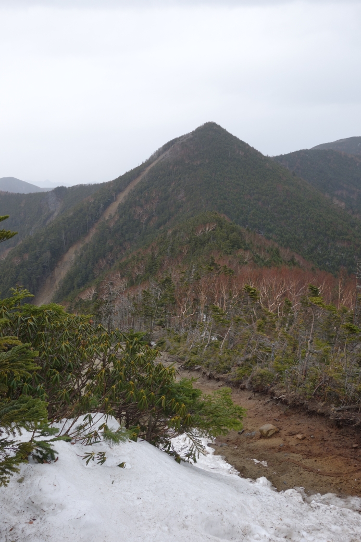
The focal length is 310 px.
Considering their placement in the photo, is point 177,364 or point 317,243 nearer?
point 177,364

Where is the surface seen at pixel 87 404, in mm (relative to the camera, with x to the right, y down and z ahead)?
(-1903, 2743, 6266)

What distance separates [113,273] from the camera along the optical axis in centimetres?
6097

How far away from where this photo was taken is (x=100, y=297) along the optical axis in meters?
42.4

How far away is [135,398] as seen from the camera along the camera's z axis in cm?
688

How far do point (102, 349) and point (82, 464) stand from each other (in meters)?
2.23

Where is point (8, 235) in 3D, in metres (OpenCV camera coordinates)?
(-2.57, -0.53, 4.56)

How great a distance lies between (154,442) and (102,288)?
135 feet

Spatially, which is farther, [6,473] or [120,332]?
[120,332]

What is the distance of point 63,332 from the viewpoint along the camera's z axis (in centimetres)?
691

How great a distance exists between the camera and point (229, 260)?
38719mm

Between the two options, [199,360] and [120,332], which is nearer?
[120,332]

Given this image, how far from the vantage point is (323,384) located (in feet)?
36.5

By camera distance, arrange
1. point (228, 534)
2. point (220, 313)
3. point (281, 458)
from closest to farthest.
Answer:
point (228, 534)
point (281, 458)
point (220, 313)

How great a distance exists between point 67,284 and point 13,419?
79.7 m

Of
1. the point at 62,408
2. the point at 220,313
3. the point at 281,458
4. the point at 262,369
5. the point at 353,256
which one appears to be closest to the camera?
the point at 62,408

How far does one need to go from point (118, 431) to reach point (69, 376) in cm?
152

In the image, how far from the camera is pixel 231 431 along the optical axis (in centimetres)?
1204

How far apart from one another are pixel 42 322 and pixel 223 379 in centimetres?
1397

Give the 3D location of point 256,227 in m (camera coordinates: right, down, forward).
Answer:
(18.68, -10.76, 75.50)

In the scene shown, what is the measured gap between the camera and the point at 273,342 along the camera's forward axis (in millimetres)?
18000

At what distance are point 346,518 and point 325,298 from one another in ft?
97.5

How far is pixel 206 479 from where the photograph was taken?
274 inches
